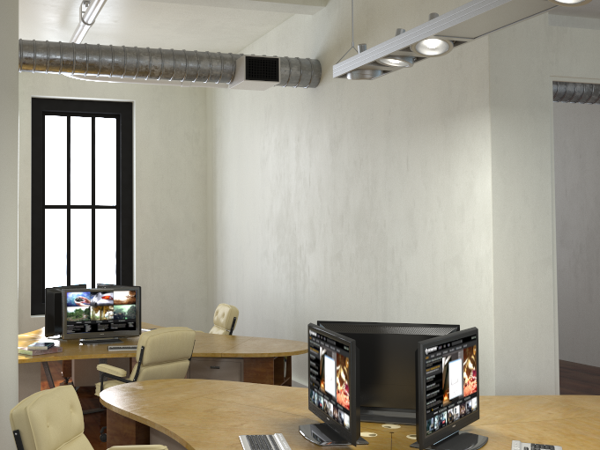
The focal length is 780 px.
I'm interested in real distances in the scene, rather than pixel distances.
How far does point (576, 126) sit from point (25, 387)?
8.58 meters

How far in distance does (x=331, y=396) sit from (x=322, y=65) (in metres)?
5.18

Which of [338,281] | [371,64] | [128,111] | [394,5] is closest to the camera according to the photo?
[371,64]

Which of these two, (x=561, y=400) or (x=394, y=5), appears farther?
(x=394, y=5)

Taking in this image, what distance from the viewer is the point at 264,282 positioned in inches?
399

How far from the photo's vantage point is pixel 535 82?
246 inches

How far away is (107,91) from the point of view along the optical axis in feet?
38.5

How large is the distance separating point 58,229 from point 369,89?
13.2 m

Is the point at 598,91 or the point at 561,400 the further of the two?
the point at 598,91

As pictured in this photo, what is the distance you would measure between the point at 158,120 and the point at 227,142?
1369 millimetres

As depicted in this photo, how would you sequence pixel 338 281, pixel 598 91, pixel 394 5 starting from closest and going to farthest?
pixel 394 5 < pixel 338 281 < pixel 598 91

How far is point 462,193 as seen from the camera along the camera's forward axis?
6385 mm

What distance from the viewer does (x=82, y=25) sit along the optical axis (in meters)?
7.89

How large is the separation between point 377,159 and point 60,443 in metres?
4.59

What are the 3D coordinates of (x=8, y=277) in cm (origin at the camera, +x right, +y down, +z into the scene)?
(-191, 35, 492)

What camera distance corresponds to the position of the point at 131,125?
12.1 metres

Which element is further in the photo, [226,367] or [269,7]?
[269,7]

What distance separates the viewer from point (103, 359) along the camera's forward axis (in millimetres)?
8690

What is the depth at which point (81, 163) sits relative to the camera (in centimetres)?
1939

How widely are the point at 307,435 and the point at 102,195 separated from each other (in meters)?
16.5

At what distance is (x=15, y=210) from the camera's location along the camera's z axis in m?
5.02

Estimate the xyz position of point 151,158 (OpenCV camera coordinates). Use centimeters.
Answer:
(-232, -103, 1199)

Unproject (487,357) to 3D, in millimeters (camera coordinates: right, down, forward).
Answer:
(1378, 992, 6108)
